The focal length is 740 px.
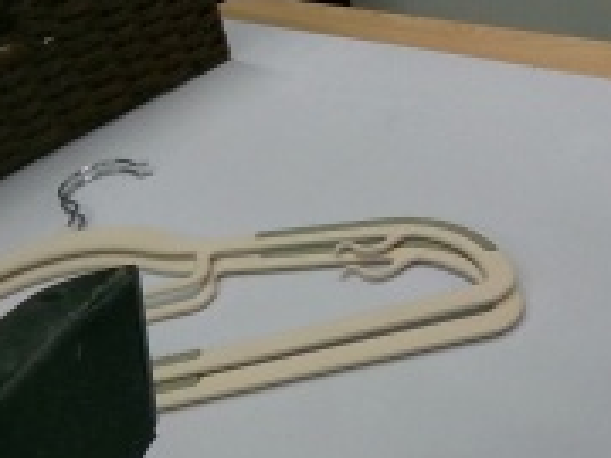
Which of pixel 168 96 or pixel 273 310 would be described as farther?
pixel 168 96

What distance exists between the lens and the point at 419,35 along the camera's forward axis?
1.965ft

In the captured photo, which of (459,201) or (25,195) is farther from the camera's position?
(25,195)

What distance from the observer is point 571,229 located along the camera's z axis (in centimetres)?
32.7

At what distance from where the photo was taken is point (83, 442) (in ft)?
0.27

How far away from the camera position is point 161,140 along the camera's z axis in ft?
1.63

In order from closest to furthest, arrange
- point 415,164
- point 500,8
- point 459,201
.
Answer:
point 459,201
point 415,164
point 500,8

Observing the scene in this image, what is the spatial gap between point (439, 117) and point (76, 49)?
0.24 meters

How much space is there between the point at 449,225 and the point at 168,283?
5.39 inches

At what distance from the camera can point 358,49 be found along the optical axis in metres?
0.55

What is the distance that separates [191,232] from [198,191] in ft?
0.13

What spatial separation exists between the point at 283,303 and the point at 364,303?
3.8cm

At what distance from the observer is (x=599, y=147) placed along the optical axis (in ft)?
1.24

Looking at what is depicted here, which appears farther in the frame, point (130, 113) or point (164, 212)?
point (130, 113)

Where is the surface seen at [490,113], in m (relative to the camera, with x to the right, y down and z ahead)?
(0.111, -0.069, 0.432)

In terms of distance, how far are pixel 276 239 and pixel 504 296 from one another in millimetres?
121

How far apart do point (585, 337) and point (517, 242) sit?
68mm

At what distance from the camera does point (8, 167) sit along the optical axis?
19.56 inches

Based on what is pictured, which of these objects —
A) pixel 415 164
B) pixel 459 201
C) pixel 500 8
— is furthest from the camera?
pixel 500 8

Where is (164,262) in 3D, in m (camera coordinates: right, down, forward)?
(-0.067, 0.017, 0.380)

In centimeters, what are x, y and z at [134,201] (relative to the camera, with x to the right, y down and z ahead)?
(-9.4, -1.5, 44.1)

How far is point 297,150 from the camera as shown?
1.461ft

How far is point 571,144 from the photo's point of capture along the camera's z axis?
384mm
